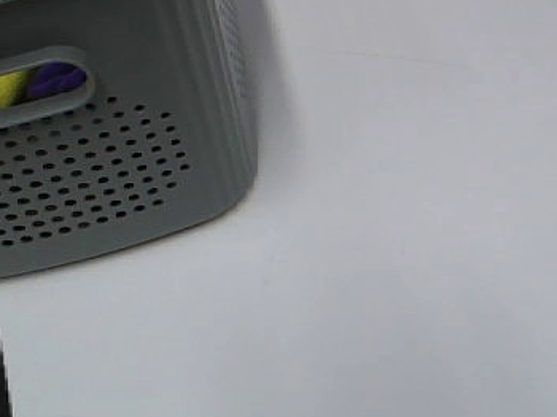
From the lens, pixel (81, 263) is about 448 mm away.
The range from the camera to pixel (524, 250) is 406 mm.
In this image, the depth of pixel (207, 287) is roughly 425 mm.
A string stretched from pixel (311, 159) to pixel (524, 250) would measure 135 mm.
